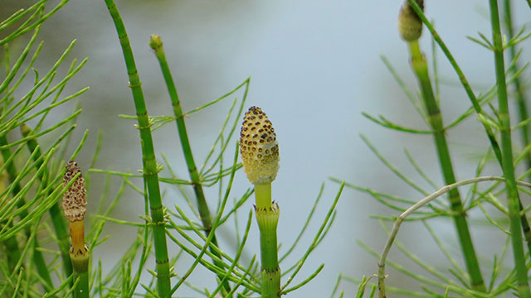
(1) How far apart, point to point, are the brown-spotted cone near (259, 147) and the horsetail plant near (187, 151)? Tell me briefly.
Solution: About 3.1 in, straight-line.
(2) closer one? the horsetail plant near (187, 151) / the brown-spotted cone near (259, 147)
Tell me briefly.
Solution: It looks like the brown-spotted cone is nearer.
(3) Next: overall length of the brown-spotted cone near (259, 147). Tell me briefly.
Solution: Best guess, 0.7 in.
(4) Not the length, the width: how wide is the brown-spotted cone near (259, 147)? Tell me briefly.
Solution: I'd say 0.4 in.
